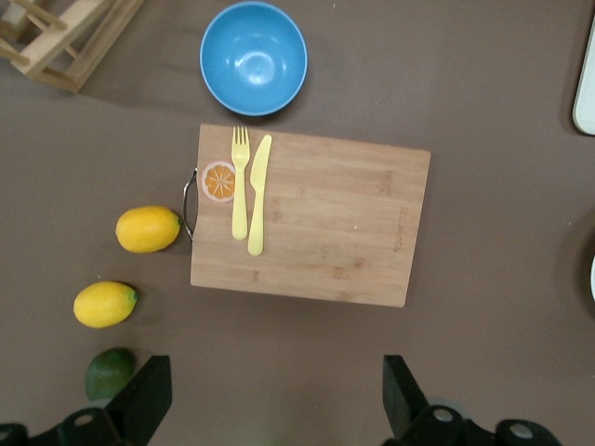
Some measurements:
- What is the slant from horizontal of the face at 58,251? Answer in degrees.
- 0°.
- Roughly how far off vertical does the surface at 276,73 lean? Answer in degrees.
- 72°.
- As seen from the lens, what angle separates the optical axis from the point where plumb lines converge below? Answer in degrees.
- 10°.
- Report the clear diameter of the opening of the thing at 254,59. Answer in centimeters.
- 12.8 cm.
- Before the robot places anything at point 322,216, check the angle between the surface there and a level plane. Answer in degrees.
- 1°.
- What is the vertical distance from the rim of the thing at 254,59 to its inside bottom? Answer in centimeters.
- 3.8 cm.
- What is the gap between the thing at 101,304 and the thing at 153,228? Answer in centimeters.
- 6.0 cm.
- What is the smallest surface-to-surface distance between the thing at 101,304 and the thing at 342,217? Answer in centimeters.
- 7.9 cm.
